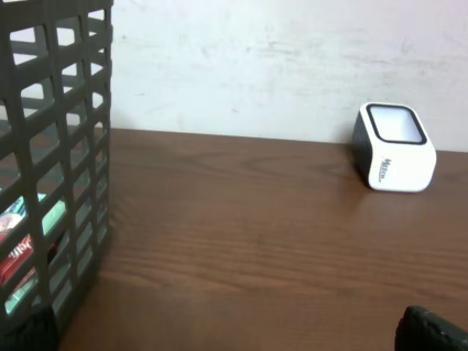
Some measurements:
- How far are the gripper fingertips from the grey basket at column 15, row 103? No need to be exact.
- About 13 centimeters
